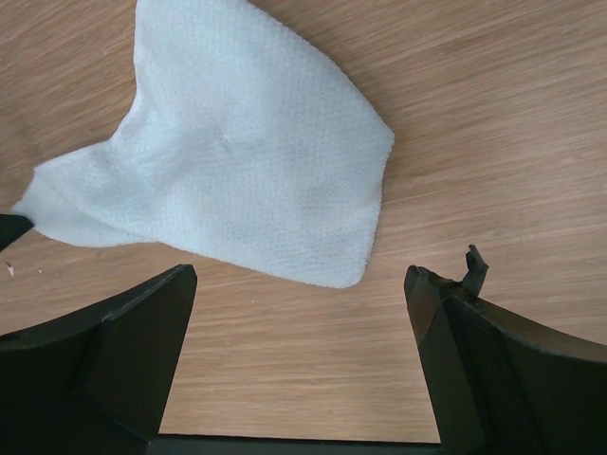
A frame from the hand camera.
| front-most of point (320, 166), point (204, 234) | point (320, 166) |
| front-most of point (187, 76), point (150, 215) | point (187, 76) |
| front-most of point (471, 83), point (449, 275) | point (471, 83) |
| point (389, 209) distance to camera | 25.9 cm |
